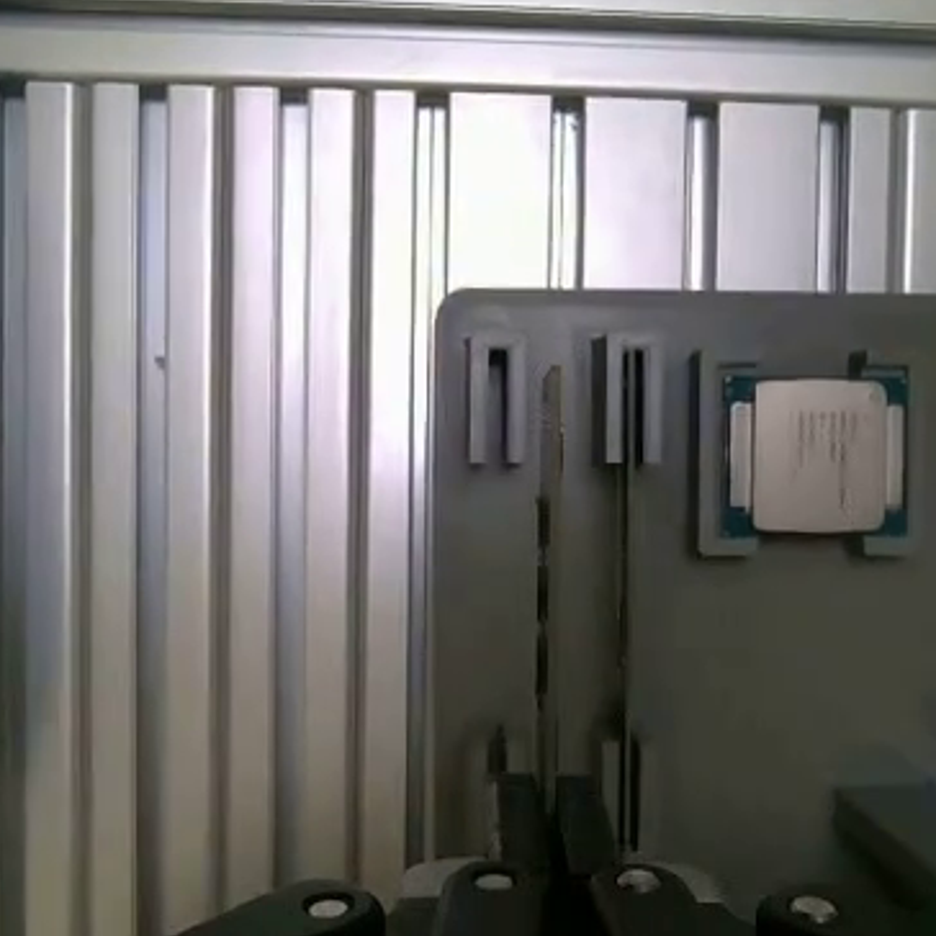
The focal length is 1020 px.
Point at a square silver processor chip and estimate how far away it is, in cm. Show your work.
Position in the image: (819, 471)
Edge pixels: (734, 461), (890, 452)
Size in pixels = √((890 - 734)² + (461 - 452)²) = 156 px
Real size ≈ 4.4 cm
Distance = focal length × real size / size in pixels = 1020 × 4.4 / 156 = 28.8 cm
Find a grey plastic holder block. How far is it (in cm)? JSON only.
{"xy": [803, 657], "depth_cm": 29.4}
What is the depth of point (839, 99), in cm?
29.9
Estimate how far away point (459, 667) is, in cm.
29.0
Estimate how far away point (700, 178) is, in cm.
30.0
